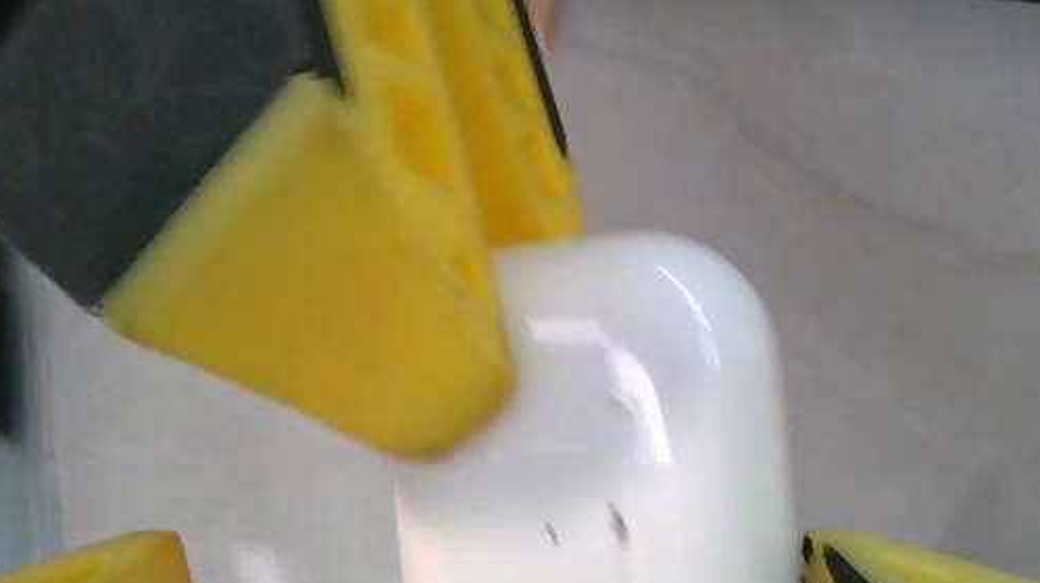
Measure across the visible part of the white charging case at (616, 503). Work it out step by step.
Physical size ≈ 4.1 cm
Edge pixels: (399, 515), (788, 494)
Size in the image = √((788 - 399)² + (515 - 494)²) = 390 px
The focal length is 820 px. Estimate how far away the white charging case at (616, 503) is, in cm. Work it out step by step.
Distance = focal length × physical size / size in the image = 820 × 4.1 / 390 = 8.6 cm
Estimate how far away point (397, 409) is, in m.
0.082
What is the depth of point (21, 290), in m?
0.425
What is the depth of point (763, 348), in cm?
8.2
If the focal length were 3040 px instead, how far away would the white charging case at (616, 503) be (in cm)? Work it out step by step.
Distance = focal length × physical size / size in the image = 3040 × 4.1 / 390 = 32.0 cm
